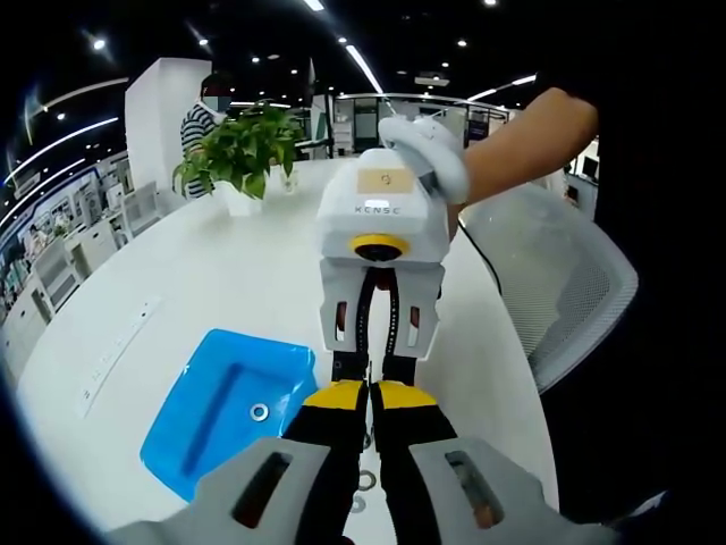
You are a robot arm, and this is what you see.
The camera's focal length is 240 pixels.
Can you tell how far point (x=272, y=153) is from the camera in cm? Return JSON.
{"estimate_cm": 55}
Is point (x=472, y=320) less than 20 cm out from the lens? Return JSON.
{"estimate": false}
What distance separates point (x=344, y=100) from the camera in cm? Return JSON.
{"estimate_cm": 486}
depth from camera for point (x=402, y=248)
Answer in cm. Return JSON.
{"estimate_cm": 11}
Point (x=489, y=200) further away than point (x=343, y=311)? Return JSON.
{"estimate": true}
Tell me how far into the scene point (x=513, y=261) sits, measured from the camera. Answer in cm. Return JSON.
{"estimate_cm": 35}
